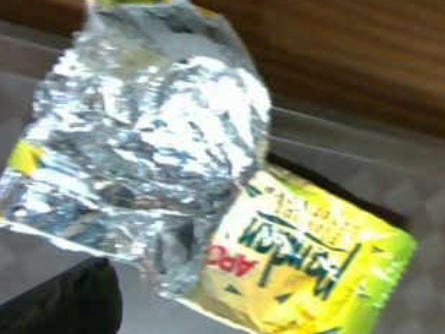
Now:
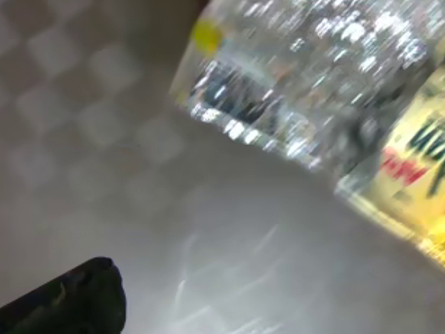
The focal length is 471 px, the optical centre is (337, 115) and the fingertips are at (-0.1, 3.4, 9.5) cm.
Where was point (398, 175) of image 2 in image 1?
[229, 269]
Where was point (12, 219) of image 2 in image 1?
out of view
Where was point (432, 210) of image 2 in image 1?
[263, 299]
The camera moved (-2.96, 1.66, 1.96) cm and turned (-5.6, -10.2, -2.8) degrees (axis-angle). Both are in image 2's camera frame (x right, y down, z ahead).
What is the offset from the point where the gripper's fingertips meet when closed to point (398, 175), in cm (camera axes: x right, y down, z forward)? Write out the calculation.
Same point in image 1: (229, 269)
Lens distortion: small
Corrected for the turn = (229, 269) rotated by (5.6, 10.2, 2.8) degrees = (310, 213)
Disparity in x = 310 - 398 = -88 px
Pixels from centre = 310 - 337 = -27 px
Depth = (focal length * move right - pixels from centre * move ahead) / disparity = (471 * (-2.96) - (-27) * 1.96) / (-88) = (-1394.16 - (-52.92)) / (-88) = -1341.24 / (-88) = 15.2 cm
Right of the camera = (x - centre x) * depth / focal length = (398 - 337) * 15.2 / 471 = 2.0 cm
Down from the camera = (y - centre y) * depth / focal length = (175 - 115) * 15.2 / 471 = 1.9 cm
Offset = (right, down, depth) - fingertips = (2.0, 1.9, 15.2) - (-0.1, 3.4, 9.5) = (2.1, -1.5, 5.7) cm
Between the fingers? no
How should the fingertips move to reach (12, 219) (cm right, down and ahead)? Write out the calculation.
Same point in image 1: out of view, so can't triangulate
Depth ~ 14.8 cm
Right of the camera ~ -10.4 cm
Down from the camera ~ 3.3 cm
Offset = (right, down, depth) - fingertips = (-10.4, 3.3, 14.8) - (-0.1, 3.4, 9.5) = (-10.3, -0.1, 5.3) cm
Between the fingers? no
